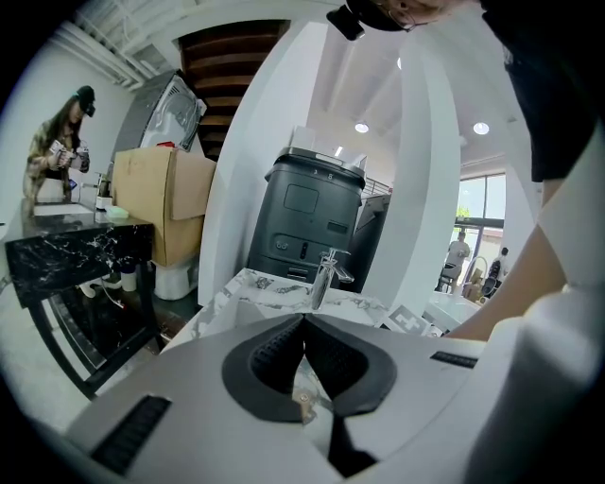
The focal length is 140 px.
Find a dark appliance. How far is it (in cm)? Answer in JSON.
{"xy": [307, 223], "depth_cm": 70.5}
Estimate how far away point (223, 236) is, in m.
0.68
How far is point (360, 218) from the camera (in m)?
1.09
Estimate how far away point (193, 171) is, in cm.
44.3
